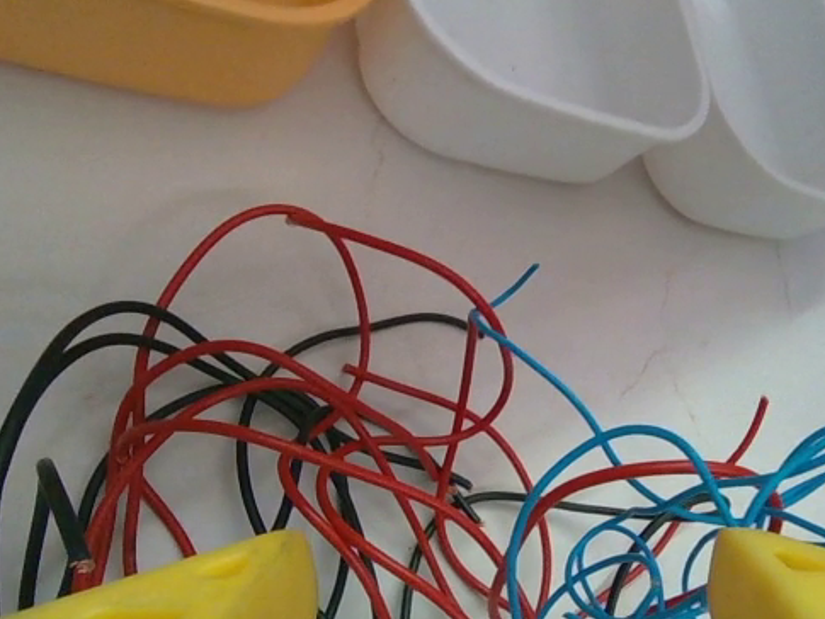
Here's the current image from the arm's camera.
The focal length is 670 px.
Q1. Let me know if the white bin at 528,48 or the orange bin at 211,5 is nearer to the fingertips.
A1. orange bin

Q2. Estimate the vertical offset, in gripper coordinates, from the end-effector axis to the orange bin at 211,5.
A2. up by 7.0 cm

